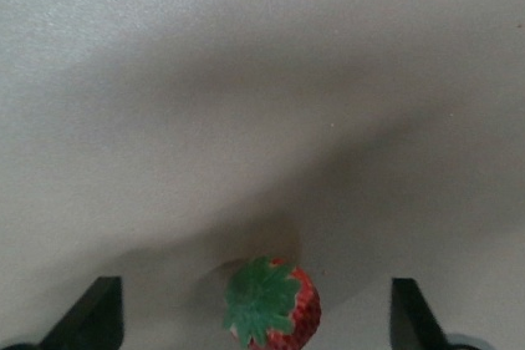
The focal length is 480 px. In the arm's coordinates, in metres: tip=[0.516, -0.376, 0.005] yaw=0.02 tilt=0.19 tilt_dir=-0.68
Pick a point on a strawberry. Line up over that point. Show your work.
Strawberry: pixel (274, 312)
Spot straight below the gripper: (257, 291)
Offset right in the picture ≈ 0.004 m
Offset up in the picture ≈ -0.001 m
Picture right, in the arm's axes = (cos(yaw), sin(yaw)) = (cos(0.02), sin(0.02)) = (1.000, 0.020)
Picture up, in the arm's axes = (-sin(yaw), cos(yaw)) = (-0.020, 1.000)
Move = offset right × picture right + offset up × picture up = 0.004 × (1.000, 0.020) + (-0.001) × (-0.020, 1.000) = (0.004, -0.001) m
New position = tip + move = (0.516, -0.376) + (0.004, -0.001) = (0.520, -0.377) m
Length of the move = √(0.004² + (-0.001)²) = 0.004 m
Lined up already (within 0.02 m)? 0.004 < 0.02, so yes
